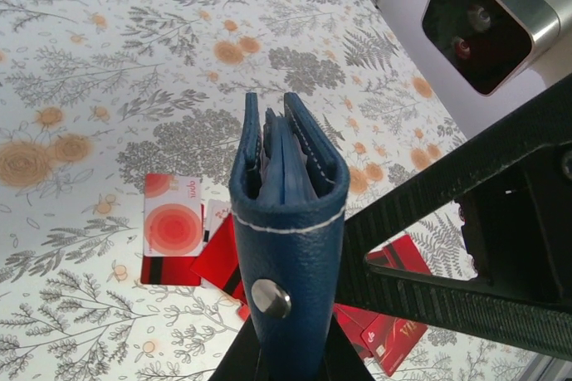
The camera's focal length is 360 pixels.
- Tell me the move, in the camera's own directions (left/right, up/down, forward/back), that brings the red card near 393,334 to where the card holder near 290,178 is. (in inches)
- left: 4.7 inches, up: 6.1 inches, back: 13.4 inches
- From this view, does the card holder near 290,178 appear wider than 1.2 inches? Yes or no?
- no
